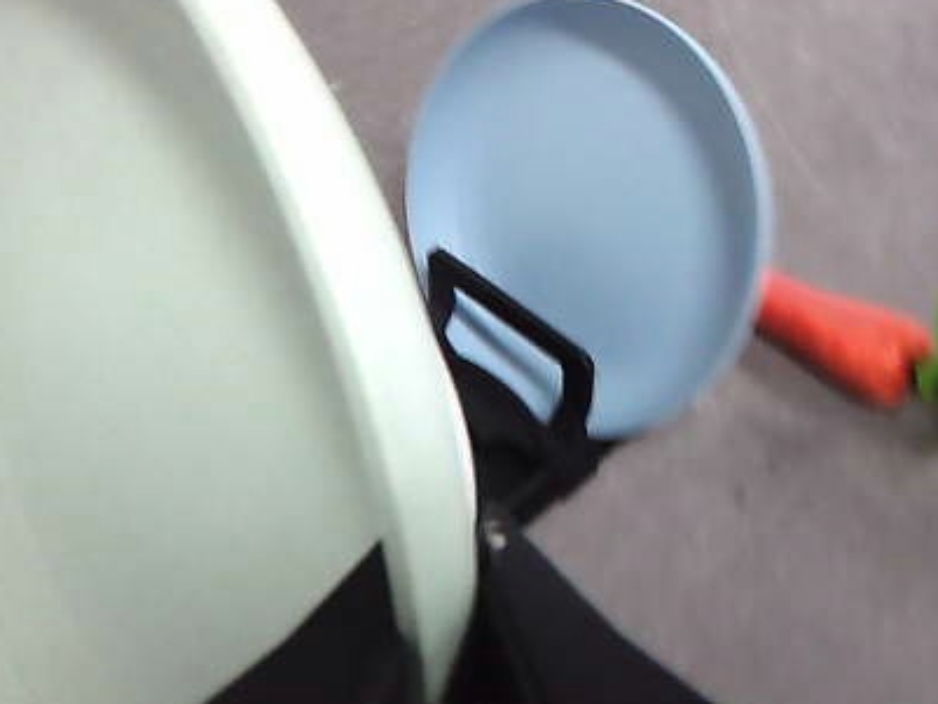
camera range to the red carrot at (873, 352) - 0.512 metres
